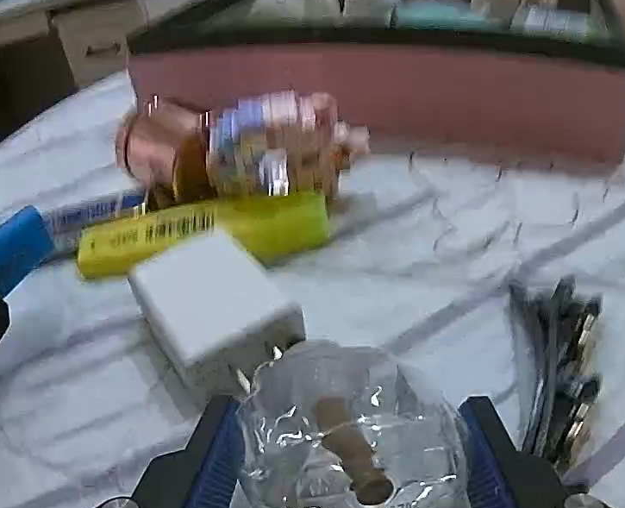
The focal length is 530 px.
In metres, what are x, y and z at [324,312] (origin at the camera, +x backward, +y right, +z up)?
(-0.170, 0.004, -0.019)

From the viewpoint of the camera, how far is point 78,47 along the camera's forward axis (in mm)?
1142

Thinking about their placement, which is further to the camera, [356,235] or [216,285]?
[356,235]

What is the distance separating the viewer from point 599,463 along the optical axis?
11.1 centimetres

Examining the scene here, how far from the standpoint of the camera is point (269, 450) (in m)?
0.108

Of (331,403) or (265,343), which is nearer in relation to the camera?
(331,403)

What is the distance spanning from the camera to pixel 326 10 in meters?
0.361

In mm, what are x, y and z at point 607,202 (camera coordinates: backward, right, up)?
(-192, 119, 22)

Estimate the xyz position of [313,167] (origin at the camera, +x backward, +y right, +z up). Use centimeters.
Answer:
(-20.0, 0.0, 3.3)

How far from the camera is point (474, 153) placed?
23.3cm

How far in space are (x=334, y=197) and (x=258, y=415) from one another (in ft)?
0.396

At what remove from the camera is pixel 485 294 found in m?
0.164

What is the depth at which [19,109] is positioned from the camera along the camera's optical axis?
225.9 cm

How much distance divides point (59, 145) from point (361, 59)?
0.657 feet

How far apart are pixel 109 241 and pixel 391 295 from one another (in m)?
0.112

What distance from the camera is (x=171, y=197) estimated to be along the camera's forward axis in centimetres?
21.9

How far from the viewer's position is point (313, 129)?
19.1 centimetres

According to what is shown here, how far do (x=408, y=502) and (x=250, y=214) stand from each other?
0.125m

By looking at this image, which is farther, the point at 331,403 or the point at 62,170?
the point at 62,170

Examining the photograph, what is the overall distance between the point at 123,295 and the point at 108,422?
0.185 ft

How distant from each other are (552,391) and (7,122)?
8.493ft

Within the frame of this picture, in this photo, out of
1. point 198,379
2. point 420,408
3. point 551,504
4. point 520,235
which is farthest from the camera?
point 520,235

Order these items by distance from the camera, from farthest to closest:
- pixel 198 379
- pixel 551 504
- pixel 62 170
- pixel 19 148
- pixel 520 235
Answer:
pixel 19 148
pixel 62 170
pixel 520 235
pixel 198 379
pixel 551 504
